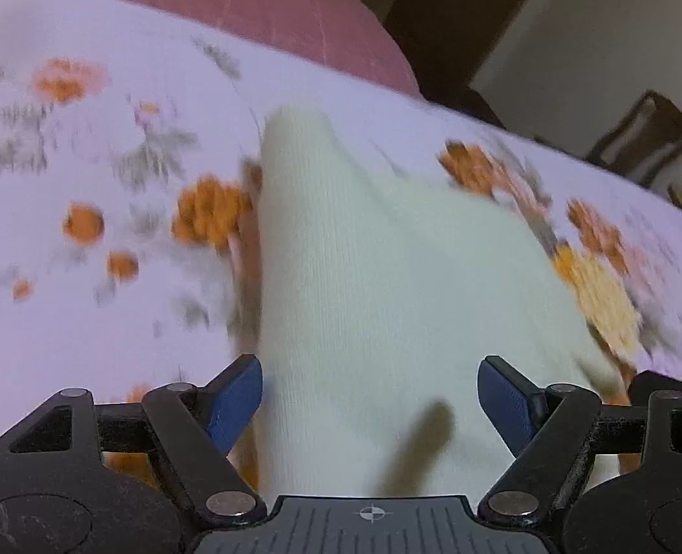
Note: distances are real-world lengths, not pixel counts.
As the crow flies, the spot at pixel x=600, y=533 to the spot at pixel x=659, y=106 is 100 inches.
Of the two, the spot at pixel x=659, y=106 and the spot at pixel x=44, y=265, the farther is the spot at pixel x=659, y=106.
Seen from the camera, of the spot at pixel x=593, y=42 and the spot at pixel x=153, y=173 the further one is the spot at pixel x=593, y=42.
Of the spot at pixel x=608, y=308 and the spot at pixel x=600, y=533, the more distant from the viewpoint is the spot at pixel x=608, y=308.
